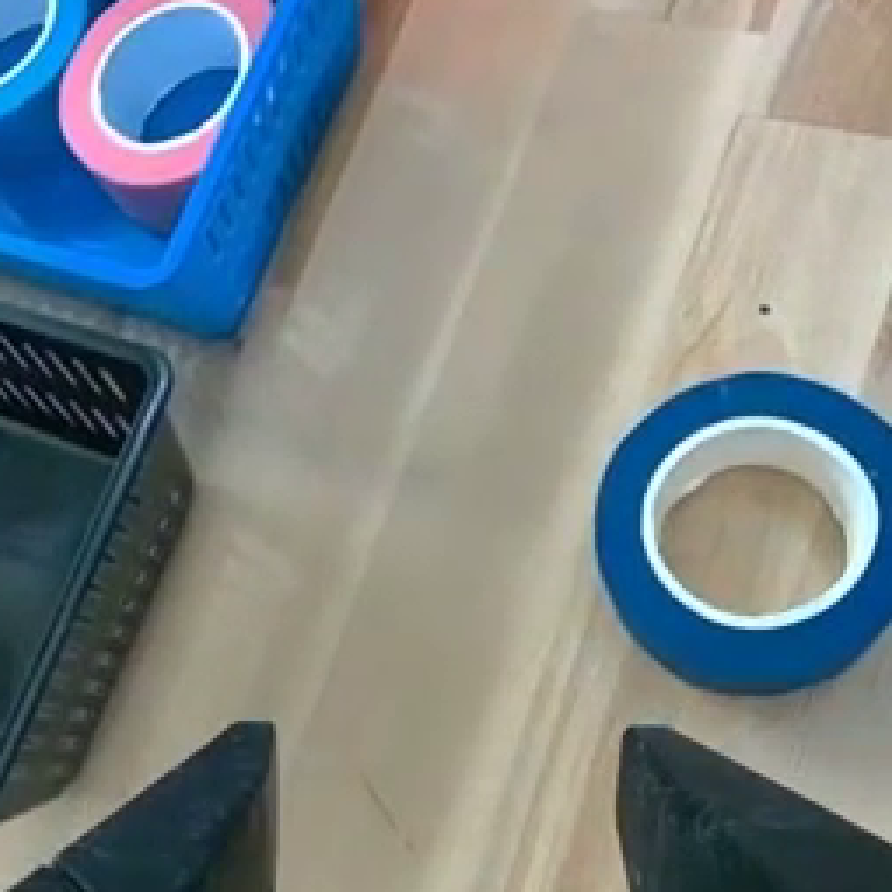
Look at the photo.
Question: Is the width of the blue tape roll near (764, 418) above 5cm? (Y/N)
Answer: Y.

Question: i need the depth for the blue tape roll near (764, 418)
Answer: 22.3cm.

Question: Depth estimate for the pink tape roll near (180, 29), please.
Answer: 28.6cm.

